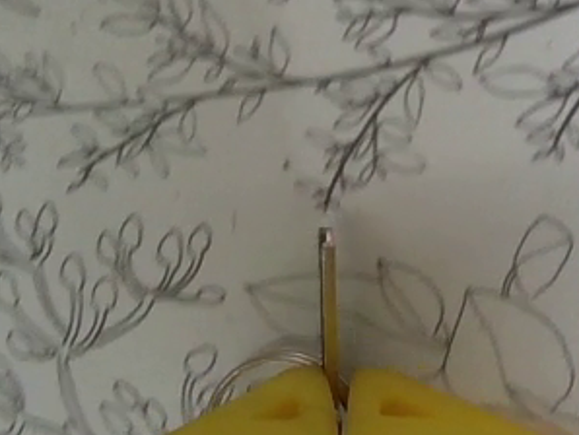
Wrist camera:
Input: I need to know if point (x=517, y=395) is closer than 20 centimetres to the camera.
Output: yes
Input: Estimate the camera's range to point (x=100, y=171).
Output: ~9.8 centimetres
Input: Do you think point (x=401, y=80) or point (x=74, y=255) is closer to the camera?
Output: point (x=401, y=80)
Input: Has the key at (x=327, y=296) got more than 15 centimetres of space between it and the camera?
Output: no
Input: how far away is point (x=490, y=187) from the camera in this shot
Output: ~8.5 centimetres
